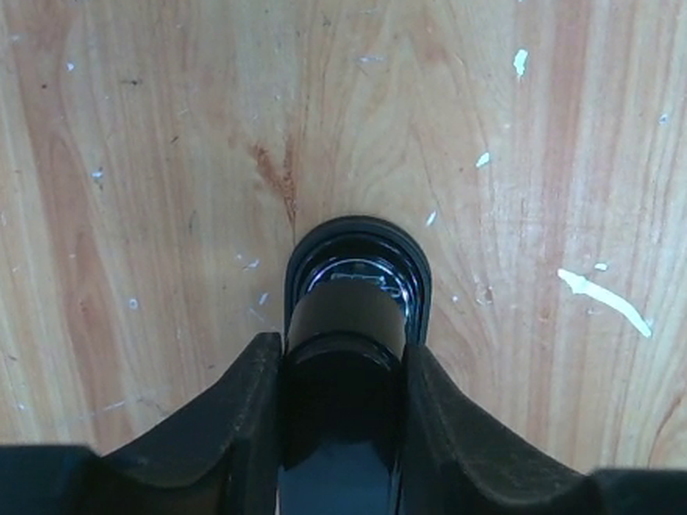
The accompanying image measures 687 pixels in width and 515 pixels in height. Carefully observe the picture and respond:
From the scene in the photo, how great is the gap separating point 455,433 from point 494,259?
9.2 cm

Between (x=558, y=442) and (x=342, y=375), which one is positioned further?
(x=558, y=442)

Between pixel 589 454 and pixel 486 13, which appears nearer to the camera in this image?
pixel 486 13

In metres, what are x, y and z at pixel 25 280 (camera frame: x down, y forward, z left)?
(0.007, 0.185, 0.097)

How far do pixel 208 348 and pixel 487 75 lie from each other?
0.371ft

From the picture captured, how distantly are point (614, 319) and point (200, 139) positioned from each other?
12.9 cm

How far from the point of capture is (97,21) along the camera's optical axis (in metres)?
0.162

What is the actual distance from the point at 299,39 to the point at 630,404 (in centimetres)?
14.4

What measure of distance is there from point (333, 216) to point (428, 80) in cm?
4.5

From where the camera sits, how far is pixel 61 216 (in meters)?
0.179

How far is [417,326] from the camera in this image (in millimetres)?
174

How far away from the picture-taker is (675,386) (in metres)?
0.180

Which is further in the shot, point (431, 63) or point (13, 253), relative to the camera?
point (13, 253)

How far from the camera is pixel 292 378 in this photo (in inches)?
4.56

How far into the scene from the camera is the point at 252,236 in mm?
176

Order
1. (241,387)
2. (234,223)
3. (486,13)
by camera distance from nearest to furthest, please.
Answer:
(241,387), (486,13), (234,223)

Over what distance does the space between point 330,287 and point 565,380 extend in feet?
0.295

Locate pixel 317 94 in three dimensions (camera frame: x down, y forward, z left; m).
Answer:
(-0.043, 0.164, 0.007)

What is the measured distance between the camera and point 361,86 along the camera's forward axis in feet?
0.533

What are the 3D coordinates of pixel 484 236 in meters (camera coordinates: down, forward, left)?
(-0.006, 0.171, -0.040)

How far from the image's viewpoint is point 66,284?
185mm

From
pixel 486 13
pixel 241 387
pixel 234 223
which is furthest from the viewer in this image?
pixel 234 223

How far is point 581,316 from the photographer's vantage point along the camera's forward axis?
176 millimetres
